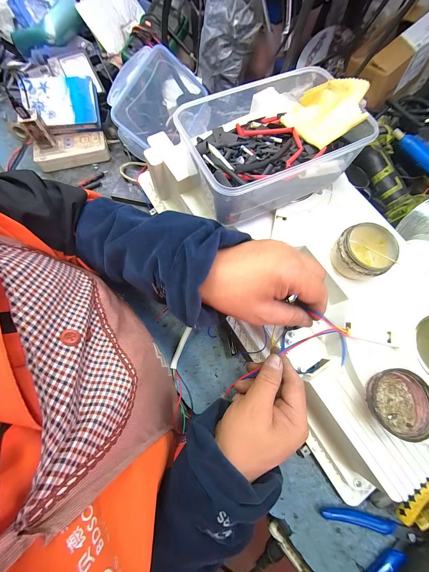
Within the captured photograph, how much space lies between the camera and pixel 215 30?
1.458 ft

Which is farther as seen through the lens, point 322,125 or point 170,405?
point 170,405

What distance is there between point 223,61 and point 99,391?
67.4 centimetres

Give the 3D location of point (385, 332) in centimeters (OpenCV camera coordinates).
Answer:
(19.7, 5.4, 23.3)

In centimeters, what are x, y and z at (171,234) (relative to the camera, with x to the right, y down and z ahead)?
(-4.1, -4.8, 19.8)

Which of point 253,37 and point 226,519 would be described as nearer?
point 226,519

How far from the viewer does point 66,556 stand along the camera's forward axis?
0.121 meters

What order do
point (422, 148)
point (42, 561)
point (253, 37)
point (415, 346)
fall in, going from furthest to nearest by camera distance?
point (253, 37) > point (422, 148) > point (415, 346) > point (42, 561)

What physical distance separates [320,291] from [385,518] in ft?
1.058

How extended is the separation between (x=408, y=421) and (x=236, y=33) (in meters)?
0.714

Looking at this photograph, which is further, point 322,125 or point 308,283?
point 322,125

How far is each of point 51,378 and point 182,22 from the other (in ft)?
2.687

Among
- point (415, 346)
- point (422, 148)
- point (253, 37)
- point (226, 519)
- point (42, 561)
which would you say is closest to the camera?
point (42, 561)

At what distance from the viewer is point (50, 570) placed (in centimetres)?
11.5

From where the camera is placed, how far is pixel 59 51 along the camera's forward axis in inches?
20.01

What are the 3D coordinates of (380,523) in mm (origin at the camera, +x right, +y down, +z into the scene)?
(207, 297, 245)

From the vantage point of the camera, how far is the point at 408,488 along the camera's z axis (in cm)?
20.2

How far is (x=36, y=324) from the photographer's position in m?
0.164

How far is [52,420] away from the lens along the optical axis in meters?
0.141

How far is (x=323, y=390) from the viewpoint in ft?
0.753

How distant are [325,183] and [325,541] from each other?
0.453 m

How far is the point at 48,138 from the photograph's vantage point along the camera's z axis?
1.458ft

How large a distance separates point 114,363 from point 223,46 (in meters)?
0.653
